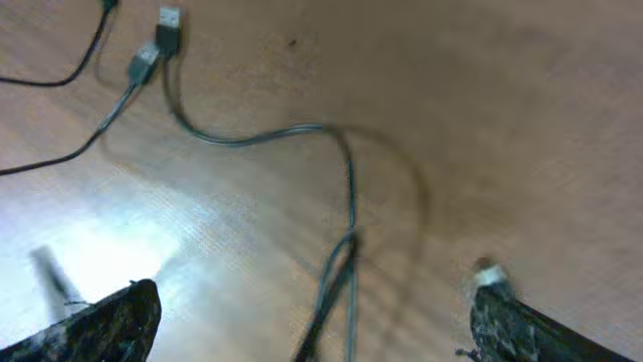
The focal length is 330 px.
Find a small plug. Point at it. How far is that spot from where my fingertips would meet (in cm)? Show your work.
Where the fingertips would meet: at (317, 299), depth ≈ 9.5 cm
Small plug: at (144, 61), depth ≈ 22.7 cm
Forward = object depth - fingertip depth = 22.7 - 9.5 = 13.2 cm
Right of the fingertips ≈ -12.2 cm
Down from the fingertips ≈ -11.8 cm
Total distance = √(forward² + right² + down²) = √(13.2² + (-12.2)² + (-11.8)²) = 21.5 cm
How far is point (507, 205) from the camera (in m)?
0.146
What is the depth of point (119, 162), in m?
0.233
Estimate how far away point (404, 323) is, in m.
0.154
